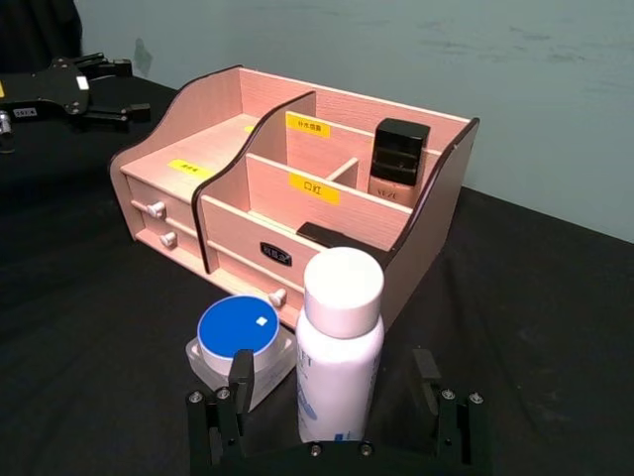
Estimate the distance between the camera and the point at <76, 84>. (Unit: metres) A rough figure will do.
0.39 m
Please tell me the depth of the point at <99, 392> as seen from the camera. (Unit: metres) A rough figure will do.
0.28 m
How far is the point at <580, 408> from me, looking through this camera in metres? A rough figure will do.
0.27 m
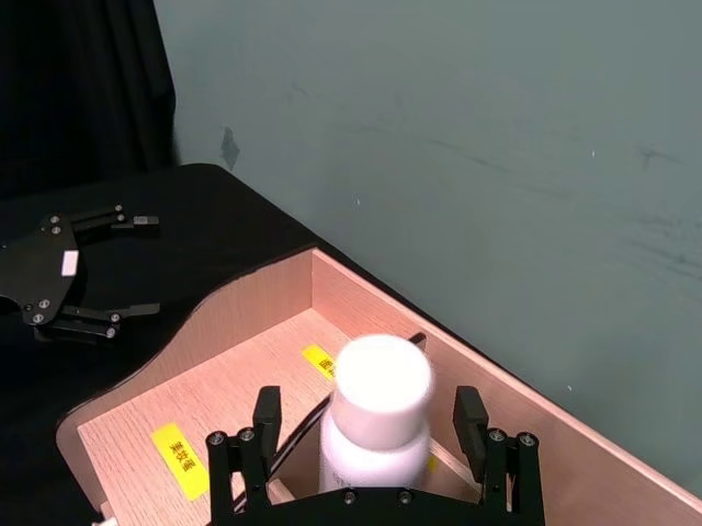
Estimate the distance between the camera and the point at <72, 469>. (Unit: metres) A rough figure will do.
0.26 m
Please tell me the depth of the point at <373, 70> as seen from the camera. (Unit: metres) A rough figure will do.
0.43 m
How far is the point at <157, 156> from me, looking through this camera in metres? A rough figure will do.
0.91 m
